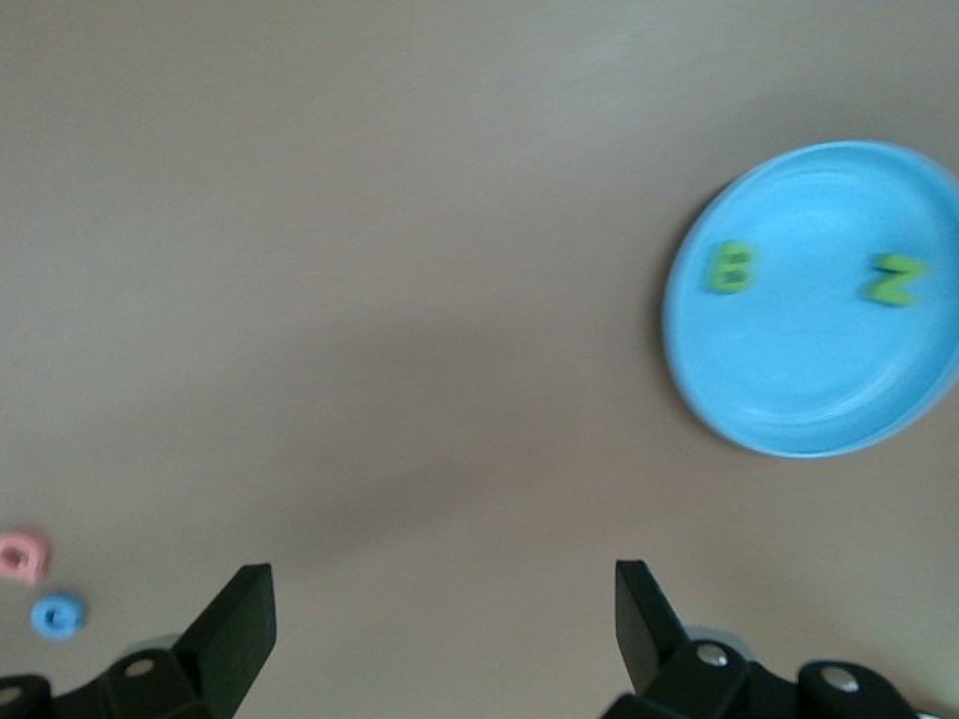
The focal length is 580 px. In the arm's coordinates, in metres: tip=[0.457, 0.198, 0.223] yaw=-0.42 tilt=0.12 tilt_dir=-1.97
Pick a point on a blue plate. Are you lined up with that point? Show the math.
Blue plate: at (811, 310)
Spot straight below the gripper: (461, 373)
Offset right in the image ≈ 0.230 m
Offset up in the image ≈ 0.039 m
Image right, in the arm's axes = (cos(yaw), sin(yaw)) = (cos(-0.42), sin(-0.42)) = (0.913, -0.408)
Image up, in the arm's axes = (-sin(yaw), cos(yaw)) = (0.408, 0.913)
Move = offset right × image right + offset up × image up = 0.230 × (0.913, -0.408) + 0.039 × (0.408, 0.913) = (0.226, -0.058) m
Target = tip + move = (0.457, 0.198) + (0.226, -0.058) = (0.683, 0.140) m
Length of the move = √(0.226² + (-0.058)²) = 0.233 m
Lined up (within 0.02 m)? 0.233 ≥ 0.02, so no
